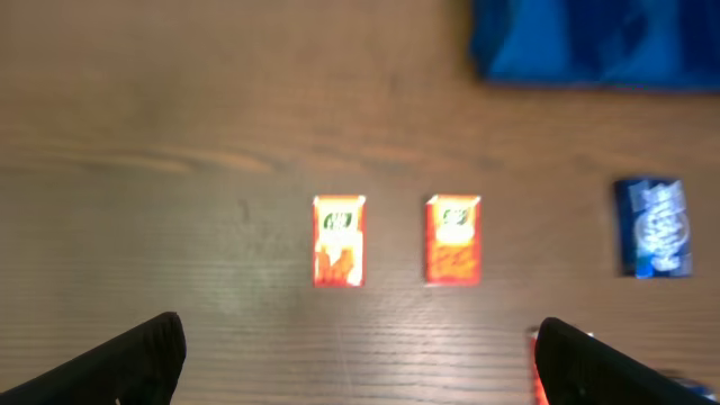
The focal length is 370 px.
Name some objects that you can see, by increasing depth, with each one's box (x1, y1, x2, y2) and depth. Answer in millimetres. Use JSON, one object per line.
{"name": "red orange packet", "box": [314, 196, 366, 287], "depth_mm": 263}
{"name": "red orange packet", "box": [426, 195, 482, 286], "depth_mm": 266}
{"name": "blue packet", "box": [615, 177, 692, 278], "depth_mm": 268}
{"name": "blue plastic bag", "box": [471, 0, 720, 91], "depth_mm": 282}

